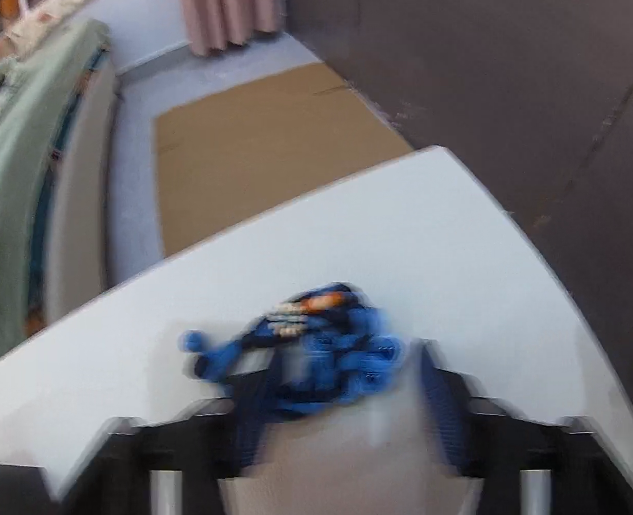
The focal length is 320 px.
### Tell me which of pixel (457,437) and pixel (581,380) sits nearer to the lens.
Pixel (457,437).

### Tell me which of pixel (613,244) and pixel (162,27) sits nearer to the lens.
Pixel (613,244).

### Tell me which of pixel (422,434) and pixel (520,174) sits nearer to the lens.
Pixel (422,434).

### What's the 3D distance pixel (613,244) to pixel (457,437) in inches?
About 20.0 inches.

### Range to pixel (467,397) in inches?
About 3.2 inches.

